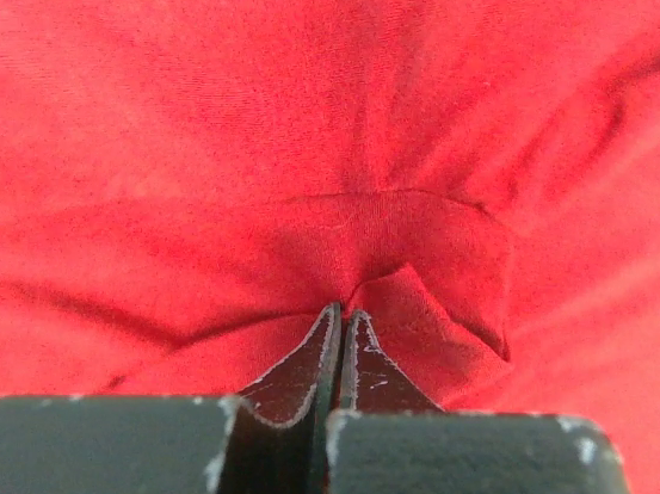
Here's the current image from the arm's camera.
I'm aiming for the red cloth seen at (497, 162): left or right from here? Right
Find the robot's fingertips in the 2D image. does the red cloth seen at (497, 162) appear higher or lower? Higher
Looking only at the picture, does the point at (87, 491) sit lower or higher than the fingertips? Lower
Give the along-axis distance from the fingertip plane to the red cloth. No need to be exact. Approximately 4cm
